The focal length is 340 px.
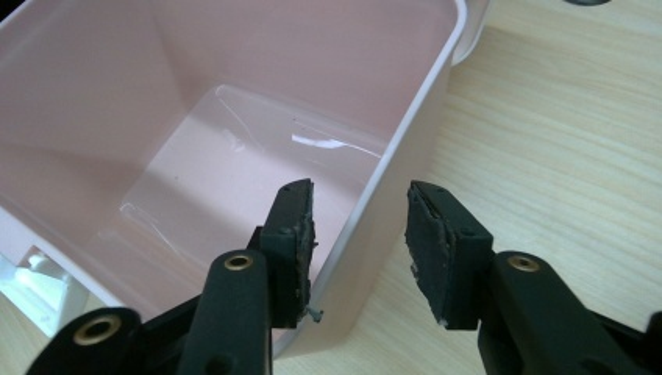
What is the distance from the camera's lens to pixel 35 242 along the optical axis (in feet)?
0.363

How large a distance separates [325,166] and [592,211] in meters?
0.172

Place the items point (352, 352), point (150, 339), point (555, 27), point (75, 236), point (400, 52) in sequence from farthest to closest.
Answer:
point (555, 27) > point (75, 236) > point (352, 352) > point (400, 52) > point (150, 339)

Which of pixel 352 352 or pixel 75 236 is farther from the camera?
pixel 75 236

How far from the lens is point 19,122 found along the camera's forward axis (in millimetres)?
193

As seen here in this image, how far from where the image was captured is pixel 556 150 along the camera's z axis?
0.225 meters

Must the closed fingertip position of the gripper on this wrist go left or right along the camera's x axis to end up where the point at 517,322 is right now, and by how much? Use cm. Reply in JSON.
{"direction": "right", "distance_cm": 2.2}

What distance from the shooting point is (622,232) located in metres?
0.197

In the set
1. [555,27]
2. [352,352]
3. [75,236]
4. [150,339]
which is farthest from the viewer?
[555,27]

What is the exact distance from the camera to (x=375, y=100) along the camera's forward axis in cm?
22.3

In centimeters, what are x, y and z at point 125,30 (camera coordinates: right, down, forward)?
(-13.5, -10.4, 22.2)

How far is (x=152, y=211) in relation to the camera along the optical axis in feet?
0.859

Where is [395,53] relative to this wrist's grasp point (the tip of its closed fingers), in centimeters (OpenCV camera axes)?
(2.6, -7.9, 6.6)

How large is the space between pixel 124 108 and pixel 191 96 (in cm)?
5.9

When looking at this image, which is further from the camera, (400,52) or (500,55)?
(500,55)

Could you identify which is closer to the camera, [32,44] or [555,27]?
[32,44]

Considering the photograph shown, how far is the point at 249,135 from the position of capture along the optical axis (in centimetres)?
27.6

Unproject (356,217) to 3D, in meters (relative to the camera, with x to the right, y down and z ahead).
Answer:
(0.006, 0.007, 0.080)

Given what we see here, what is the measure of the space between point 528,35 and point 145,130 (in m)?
0.314

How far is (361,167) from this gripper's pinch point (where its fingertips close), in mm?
135

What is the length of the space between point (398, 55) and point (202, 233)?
0.588 ft

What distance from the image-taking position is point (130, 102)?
0.804 ft

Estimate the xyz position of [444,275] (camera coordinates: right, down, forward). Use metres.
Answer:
(0.026, 0.020, 0.076)

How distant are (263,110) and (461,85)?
160 millimetres

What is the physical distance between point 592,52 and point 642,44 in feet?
0.106

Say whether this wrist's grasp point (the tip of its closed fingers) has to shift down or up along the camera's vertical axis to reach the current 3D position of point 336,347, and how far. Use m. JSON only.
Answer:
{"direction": "down", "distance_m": 0.085}

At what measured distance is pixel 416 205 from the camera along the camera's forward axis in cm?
9.3
